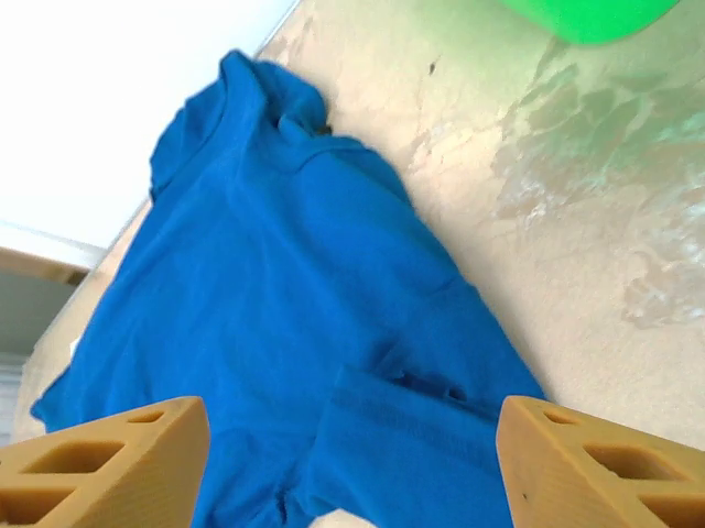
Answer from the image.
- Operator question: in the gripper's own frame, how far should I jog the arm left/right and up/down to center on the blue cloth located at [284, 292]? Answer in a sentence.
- It's 0.049 meters left and 0.085 meters down in the gripper's frame.
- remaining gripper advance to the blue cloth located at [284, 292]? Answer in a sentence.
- I'd say 0.196 meters.
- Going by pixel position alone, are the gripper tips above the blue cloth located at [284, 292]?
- No.
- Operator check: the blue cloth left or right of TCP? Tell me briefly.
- Left.
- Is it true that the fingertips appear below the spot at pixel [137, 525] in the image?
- No.
